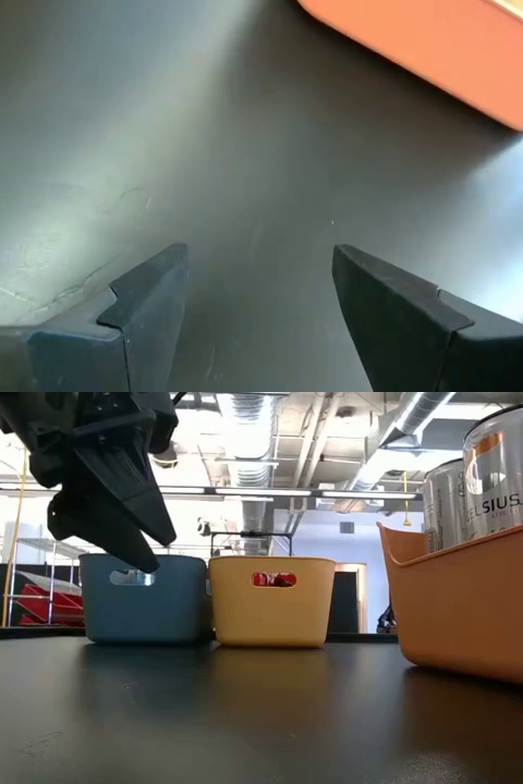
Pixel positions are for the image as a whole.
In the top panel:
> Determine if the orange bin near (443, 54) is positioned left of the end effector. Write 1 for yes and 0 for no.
0
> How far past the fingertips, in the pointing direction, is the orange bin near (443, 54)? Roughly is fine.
13 centimetres.
